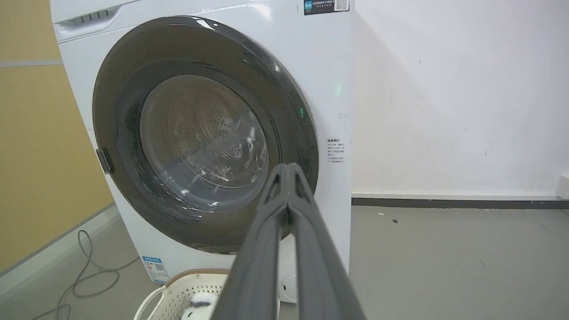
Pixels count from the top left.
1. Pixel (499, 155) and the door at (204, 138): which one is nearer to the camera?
The door at (204, 138)
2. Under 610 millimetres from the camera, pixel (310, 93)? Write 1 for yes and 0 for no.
1
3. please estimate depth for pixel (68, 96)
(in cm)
89.2 centimetres
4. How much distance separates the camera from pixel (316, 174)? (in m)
0.382 metres
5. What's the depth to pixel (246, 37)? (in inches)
13.7 inches
